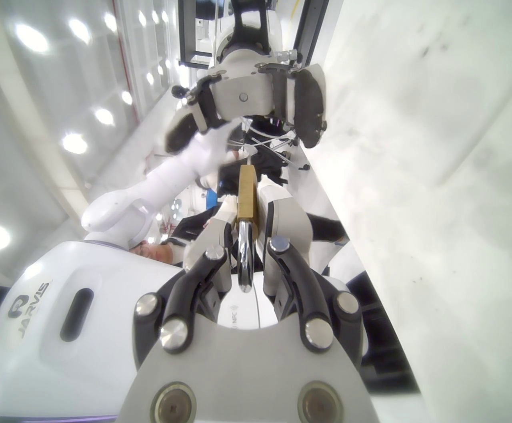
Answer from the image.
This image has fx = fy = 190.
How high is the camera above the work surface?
21.2 cm
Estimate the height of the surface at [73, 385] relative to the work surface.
38.4 cm
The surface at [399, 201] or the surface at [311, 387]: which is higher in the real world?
The surface at [311, 387]
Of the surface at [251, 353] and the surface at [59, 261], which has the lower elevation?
The surface at [251, 353]
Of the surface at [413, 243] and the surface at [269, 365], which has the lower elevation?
The surface at [413, 243]
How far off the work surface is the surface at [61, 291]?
42.7 cm
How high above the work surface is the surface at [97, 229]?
48.0 cm
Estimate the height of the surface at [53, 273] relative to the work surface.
45.4 cm
